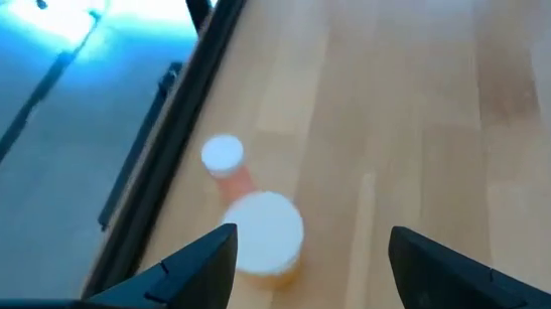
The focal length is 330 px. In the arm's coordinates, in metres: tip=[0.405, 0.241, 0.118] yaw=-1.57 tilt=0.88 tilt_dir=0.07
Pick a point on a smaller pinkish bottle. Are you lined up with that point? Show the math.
Smaller pinkish bottle: pixel (223, 150)
Going straight down, the gripper lands at: (315, 306)
Gap right in the image: about -0.053 m
Gap up in the image: about 0.080 m
Image right, in the arm's axes = (cos(yaw), sin(yaw)) = (cos(-1.57), sin(-1.57)) = (0.001, -1.000)
Image up, in the arm's axes = (-sin(yaw), cos(yaw)) = (1.000, 0.001)
Move = gap right * image right + gap up * image up = -0.053 * (0.001, -1.000) + 0.080 * (1.000, 0.001) = (0.080, 0.053) m
Goal = tip + move = (0.405, 0.241) + (0.080, 0.053) = (0.485, 0.294) m
Length of the move = sqrt(0.080^2 + 0.053^2) = 0.096 m
Lined up (within 0.02 m)? 0.096 >= 0.02, so no
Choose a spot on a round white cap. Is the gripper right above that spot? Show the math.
Round white cap: pixel (265, 215)
Going straight down, the gripper lands at: (315, 306)
Gap right in the image: about -0.025 m
Gap up in the image: about 0.035 m
Image right, in the arm's axes = (cos(yaw), sin(yaw)) = (cos(-1.57), sin(-1.57)) = (0.001, -1.000)
Image up, in the arm's axes = (-sin(yaw), cos(yaw)) = (1.000, 0.001)
Move = gap right * image right + gap up * image up = -0.025 * (0.001, -1.000) + 0.035 * (1.000, 0.001) = (0.035, 0.025) m
Goal = tip + move = (0.405, 0.241) + (0.035, 0.025) = (0.440, 0.266) m
Length of the move = sqrt(0.035^2 + 0.025^2) = 0.043 m
Lined up (within 0.02 m)? 0.043 >= 0.02, so no
